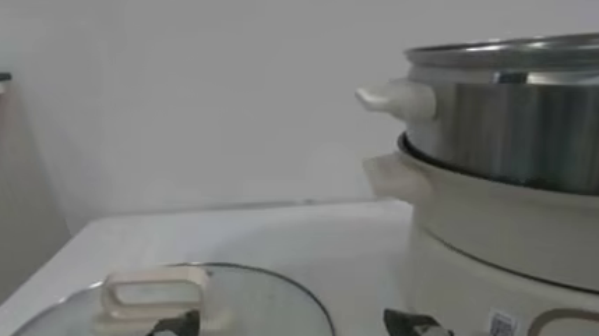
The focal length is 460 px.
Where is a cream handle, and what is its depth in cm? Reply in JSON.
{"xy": [123, 310], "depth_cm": 37.3}
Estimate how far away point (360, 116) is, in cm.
64.1
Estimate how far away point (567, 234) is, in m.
0.248
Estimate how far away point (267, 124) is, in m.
0.650
